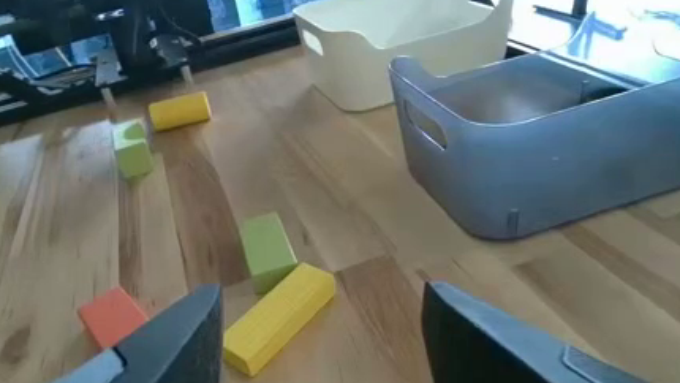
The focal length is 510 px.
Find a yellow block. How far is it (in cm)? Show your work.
Pixel: (290, 306)
Edges: (230, 364), (322, 271)
Span in the image = √((322 − 230)² + (364 − 271)²) = 131 px
True span ≈ 7.5 cm
Depth = focal length × true span / span in the image = 510 × 7.5 / 131 = 29.2 cm
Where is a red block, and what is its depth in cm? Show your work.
Pixel: (114, 315)
Edges: (89, 332), (133, 301)
Span in the image = √((133 − 89)² + (332 − 301)²) = 54 px
True span ≈ 3.0 cm
Depth = focal length × true span / span in the image = 510 × 3.0 / 54 = 28.3 cm
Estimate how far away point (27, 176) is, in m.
0.527
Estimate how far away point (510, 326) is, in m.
0.084
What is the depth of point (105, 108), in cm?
65.9
